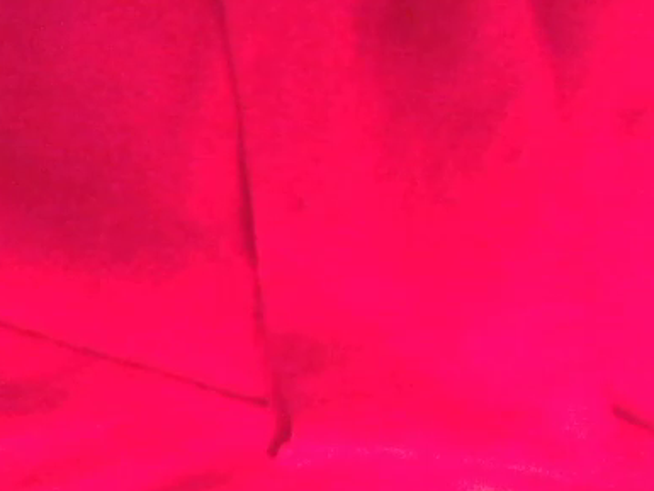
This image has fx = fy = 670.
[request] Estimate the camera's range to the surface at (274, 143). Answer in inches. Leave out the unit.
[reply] 5.0
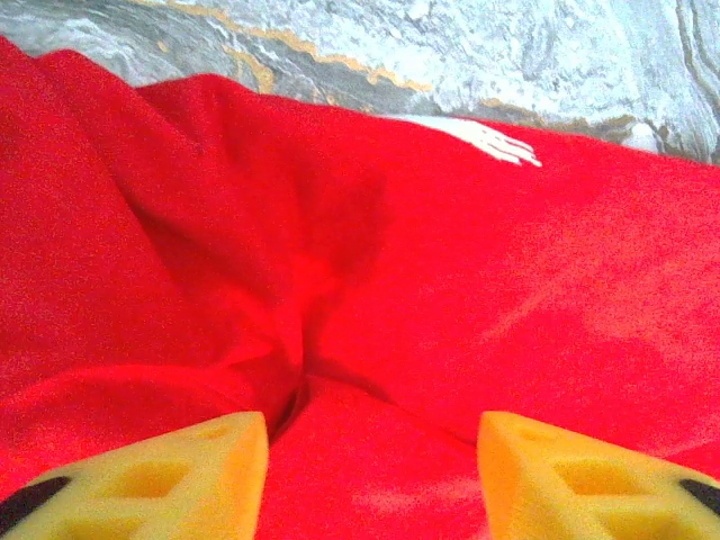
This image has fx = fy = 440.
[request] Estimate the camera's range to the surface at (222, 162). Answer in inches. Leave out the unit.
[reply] 4.5
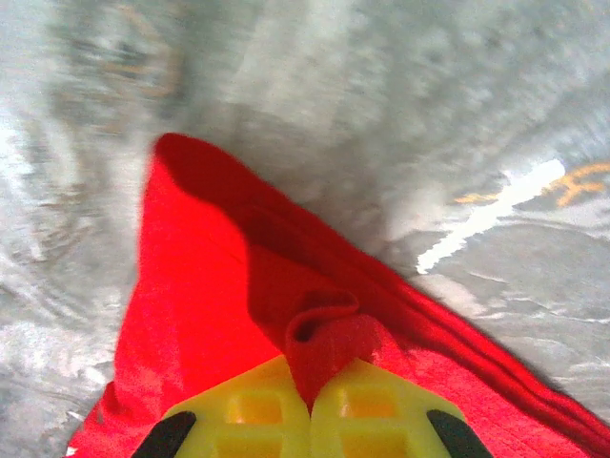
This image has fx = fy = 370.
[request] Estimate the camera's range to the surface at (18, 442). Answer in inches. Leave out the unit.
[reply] 21.4
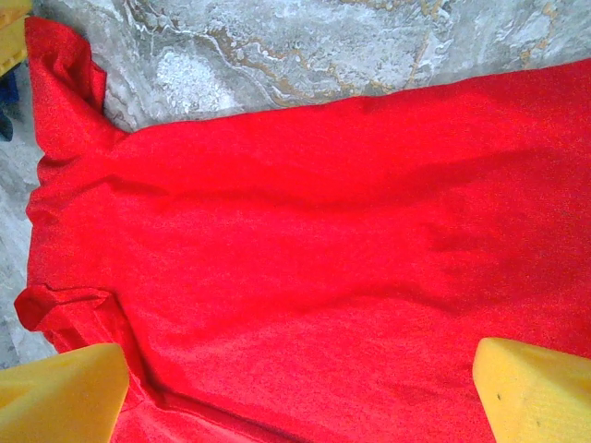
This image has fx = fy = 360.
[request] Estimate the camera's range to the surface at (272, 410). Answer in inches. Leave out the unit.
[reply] 9.6
